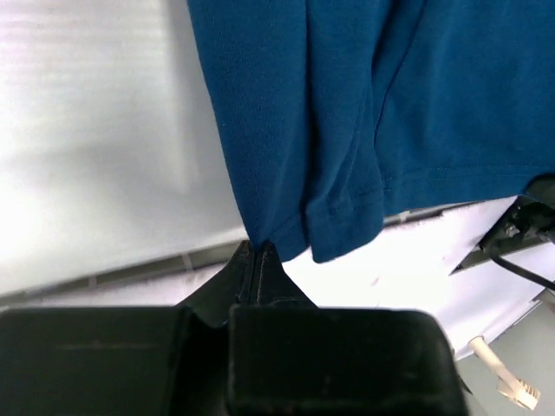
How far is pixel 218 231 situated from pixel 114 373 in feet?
0.550

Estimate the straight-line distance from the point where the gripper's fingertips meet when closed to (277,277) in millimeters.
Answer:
50

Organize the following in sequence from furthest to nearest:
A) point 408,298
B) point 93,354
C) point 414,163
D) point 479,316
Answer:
point 479,316 > point 408,298 > point 414,163 > point 93,354

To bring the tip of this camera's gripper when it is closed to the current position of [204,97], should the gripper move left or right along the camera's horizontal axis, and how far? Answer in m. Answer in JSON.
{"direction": "left", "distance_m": 0.022}

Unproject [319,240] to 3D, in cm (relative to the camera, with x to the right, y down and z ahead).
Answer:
(2.4, 1.5, 17.1)

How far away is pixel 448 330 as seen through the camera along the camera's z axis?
0.594m

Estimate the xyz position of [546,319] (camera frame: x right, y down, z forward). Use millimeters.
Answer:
(644, 252, 787)

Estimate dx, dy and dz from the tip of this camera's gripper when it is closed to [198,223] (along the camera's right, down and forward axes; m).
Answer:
(-0.035, -0.010, 0.037)

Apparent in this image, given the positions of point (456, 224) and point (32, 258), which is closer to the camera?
point (32, 258)

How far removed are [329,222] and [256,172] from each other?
52 millimetres

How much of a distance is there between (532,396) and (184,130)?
790mm

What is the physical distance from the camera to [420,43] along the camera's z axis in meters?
0.153

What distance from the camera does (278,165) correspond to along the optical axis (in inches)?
5.51

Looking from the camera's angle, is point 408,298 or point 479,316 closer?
point 408,298

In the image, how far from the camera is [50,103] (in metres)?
0.118

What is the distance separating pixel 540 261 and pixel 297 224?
51.6 centimetres

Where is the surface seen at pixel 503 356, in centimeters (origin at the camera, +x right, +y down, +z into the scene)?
(57.2, 35.8, 82.8)

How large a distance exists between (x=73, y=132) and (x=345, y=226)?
12.8 cm

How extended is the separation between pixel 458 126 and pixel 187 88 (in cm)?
15.1

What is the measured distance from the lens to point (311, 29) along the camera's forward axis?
0.127 m

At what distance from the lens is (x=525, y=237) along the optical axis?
368mm

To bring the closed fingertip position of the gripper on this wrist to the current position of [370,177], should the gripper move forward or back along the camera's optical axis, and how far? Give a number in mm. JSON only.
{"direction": "forward", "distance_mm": 24}

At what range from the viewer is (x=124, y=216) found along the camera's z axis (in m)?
0.165

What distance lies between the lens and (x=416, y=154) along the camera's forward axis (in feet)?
0.633

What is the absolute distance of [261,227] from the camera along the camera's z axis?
0.479 feet

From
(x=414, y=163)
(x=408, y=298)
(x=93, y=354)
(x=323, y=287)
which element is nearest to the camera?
(x=93, y=354)

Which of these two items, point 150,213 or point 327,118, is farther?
point 150,213
